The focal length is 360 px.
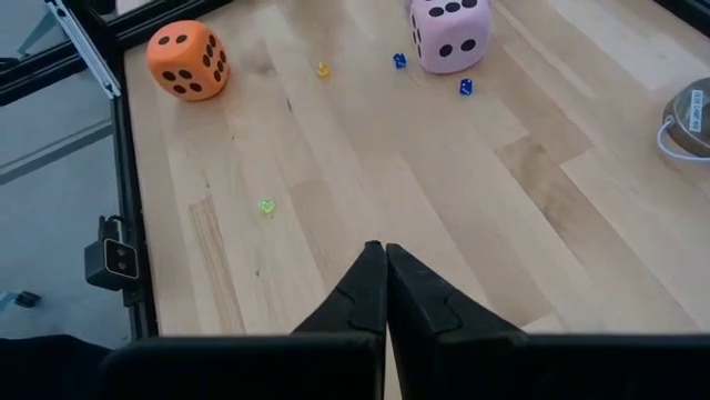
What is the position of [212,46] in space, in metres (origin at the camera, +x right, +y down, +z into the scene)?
(-0.197, -0.213, 0.503)

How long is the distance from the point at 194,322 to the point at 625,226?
1.481 ft

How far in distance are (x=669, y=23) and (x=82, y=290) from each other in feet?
5.967

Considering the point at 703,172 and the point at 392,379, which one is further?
the point at 703,172

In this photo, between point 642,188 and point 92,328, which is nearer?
point 642,188

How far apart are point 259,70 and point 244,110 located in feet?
0.246

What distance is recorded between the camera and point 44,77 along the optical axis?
2.031 ft

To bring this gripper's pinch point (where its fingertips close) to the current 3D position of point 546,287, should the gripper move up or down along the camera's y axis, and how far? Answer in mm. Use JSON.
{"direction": "down", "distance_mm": 66}

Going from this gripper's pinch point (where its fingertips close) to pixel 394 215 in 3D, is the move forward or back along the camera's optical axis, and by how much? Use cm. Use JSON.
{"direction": "forward", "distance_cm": 28.8}

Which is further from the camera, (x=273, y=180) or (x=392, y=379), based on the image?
(x=273, y=180)

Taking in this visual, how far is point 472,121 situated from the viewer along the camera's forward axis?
42.9cm

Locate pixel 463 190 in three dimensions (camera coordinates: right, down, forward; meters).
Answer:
(0.121, -0.008, 0.394)

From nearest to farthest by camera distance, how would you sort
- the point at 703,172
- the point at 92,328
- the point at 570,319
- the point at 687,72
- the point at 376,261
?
the point at 376,261, the point at 570,319, the point at 703,172, the point at 687,72, the point at 92,328

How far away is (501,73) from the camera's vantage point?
451 mm

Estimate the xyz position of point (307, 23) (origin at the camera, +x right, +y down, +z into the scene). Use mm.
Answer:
(-71, -274, 567)

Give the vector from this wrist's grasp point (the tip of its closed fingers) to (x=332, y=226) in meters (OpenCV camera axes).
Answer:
(-0.034, 0.013, 0.297)

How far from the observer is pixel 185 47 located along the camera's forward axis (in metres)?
0.471

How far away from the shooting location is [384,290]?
0.075 m

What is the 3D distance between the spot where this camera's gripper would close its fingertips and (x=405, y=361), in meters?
0.034

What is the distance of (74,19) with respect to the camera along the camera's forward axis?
54.5 cm

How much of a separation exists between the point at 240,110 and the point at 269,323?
0.986 ft

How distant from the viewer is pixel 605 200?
359 mm

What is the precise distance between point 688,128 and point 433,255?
28.4 centimetres

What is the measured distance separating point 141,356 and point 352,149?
1.377ft

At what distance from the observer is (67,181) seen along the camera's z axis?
1.652 m

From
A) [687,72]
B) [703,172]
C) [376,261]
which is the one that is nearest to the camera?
[376,261]

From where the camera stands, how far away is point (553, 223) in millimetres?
360
